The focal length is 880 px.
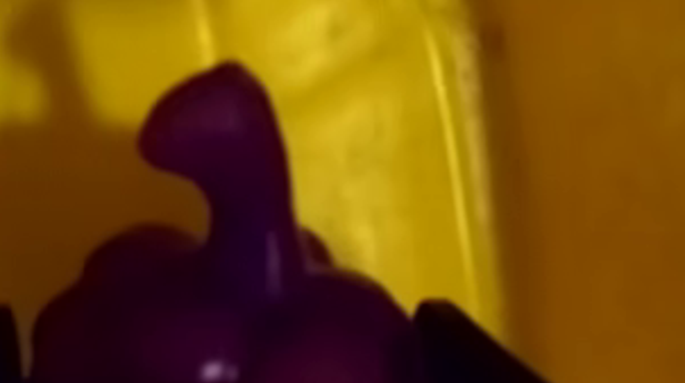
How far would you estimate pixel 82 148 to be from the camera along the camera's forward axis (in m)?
0.190

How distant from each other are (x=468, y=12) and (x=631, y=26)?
4.9 cm

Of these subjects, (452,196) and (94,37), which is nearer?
(94,37)

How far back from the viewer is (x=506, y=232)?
0.211m

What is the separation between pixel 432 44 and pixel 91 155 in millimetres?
82

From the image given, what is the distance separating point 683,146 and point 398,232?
7.4 cm

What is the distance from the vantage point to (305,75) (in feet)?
0.648

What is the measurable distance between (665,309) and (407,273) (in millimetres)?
63

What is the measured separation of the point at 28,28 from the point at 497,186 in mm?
115

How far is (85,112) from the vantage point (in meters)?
0.189

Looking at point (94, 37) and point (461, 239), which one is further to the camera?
point (461, 239)

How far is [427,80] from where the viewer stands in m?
0.203

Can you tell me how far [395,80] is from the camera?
0.201 metres

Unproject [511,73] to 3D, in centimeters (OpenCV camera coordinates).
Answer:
(4.0, -2.7, 20.2)

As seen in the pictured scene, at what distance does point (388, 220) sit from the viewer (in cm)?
20.6

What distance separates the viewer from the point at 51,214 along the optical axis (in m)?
0.190

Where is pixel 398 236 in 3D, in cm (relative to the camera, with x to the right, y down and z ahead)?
(1.3, 1.1, 20.7)

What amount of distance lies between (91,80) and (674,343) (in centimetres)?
13.9

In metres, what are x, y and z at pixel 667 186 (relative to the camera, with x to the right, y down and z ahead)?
(0.065, 0.000, 0.165)

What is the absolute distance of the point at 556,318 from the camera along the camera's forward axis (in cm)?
20.8
